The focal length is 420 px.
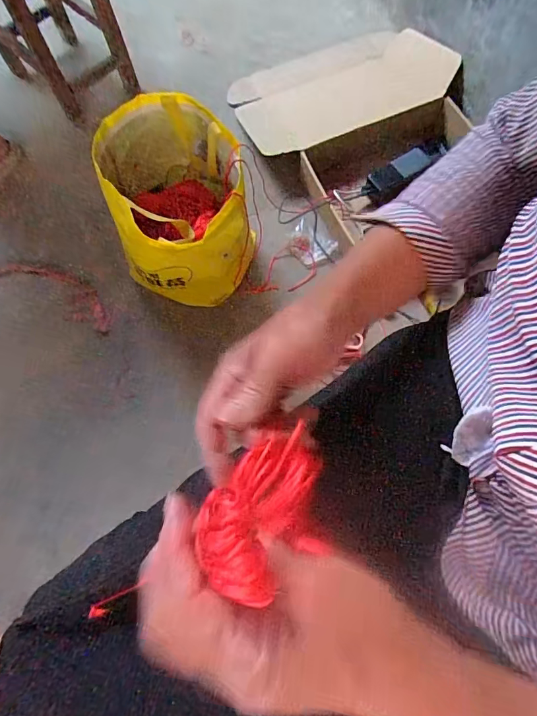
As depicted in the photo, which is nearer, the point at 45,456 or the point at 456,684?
the point at 456,684

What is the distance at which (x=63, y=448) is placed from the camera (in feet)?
2.377

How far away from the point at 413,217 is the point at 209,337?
0.519 m

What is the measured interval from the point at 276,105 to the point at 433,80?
13.31 inches

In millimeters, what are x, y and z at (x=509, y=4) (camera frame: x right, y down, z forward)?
(383, -560, 666)

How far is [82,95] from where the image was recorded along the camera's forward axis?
955mm

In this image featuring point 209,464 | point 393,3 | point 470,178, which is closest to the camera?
point 209,464

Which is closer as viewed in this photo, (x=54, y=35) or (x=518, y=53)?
(x=518, y=53)

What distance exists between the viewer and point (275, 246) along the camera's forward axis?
880mm

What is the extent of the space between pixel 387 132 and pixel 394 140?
2.9cm

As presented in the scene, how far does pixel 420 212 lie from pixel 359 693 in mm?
300

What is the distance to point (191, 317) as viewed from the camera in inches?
31.68

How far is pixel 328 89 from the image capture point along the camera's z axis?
3.055 ft

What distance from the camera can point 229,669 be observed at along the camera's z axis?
173mm

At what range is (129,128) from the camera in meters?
0.661

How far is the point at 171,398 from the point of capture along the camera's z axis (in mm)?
739

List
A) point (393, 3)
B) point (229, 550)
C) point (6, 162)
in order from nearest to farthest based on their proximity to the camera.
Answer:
point (229, 550) → point (6, 162) → point (393, 3)

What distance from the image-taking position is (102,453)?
71.0 cm

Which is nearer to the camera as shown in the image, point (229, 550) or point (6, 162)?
point (229, 550)

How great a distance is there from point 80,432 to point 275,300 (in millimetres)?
425

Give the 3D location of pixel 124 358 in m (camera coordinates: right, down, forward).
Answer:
(-0.265, 0.002, 0.771)

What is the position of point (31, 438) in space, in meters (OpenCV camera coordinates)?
(-0.418, 0.142, 0.739)

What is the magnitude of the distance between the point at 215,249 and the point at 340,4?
0.851 metres
